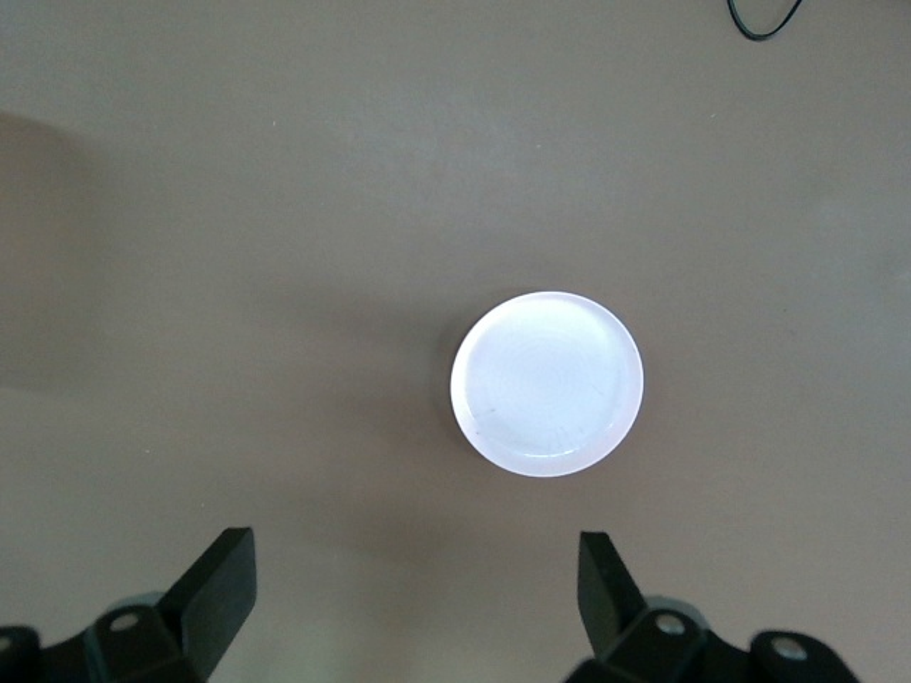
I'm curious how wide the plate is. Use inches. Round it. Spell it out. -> Seven inches
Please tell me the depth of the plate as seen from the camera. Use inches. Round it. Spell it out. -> Twenty-one inches
